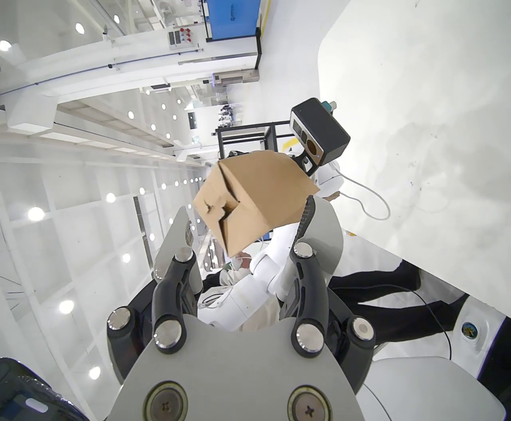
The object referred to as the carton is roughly 14.2 centimeters long.
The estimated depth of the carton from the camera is 19.6 centimeters.
